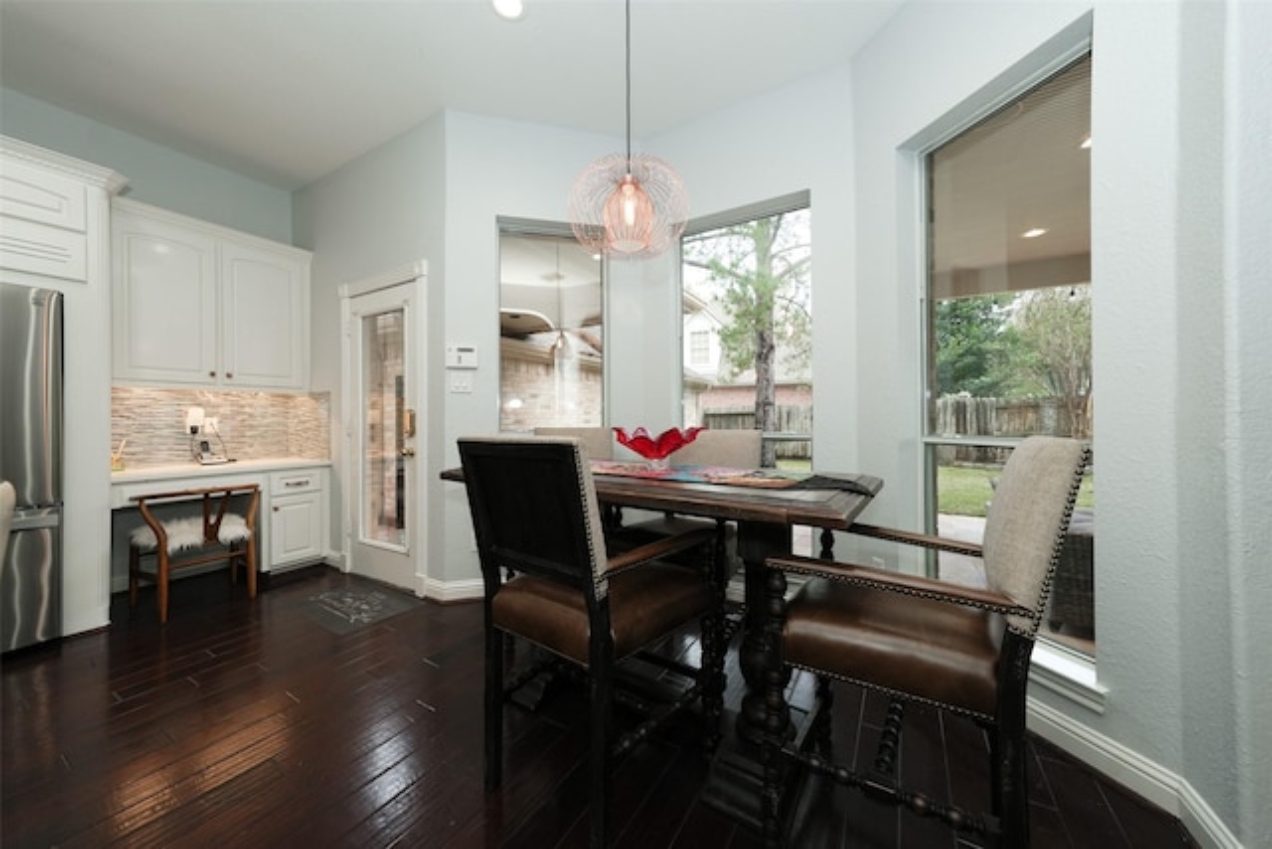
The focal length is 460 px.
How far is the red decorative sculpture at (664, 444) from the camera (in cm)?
200.8
